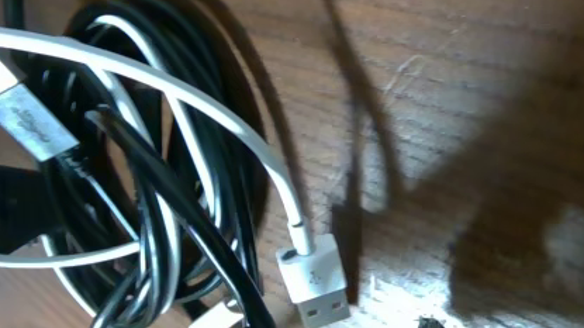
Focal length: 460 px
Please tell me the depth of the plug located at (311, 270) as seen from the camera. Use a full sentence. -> The estimated depth of the plug located at (311, 270) from the camera is 108 millimetres.
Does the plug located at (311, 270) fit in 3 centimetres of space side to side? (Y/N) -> Y
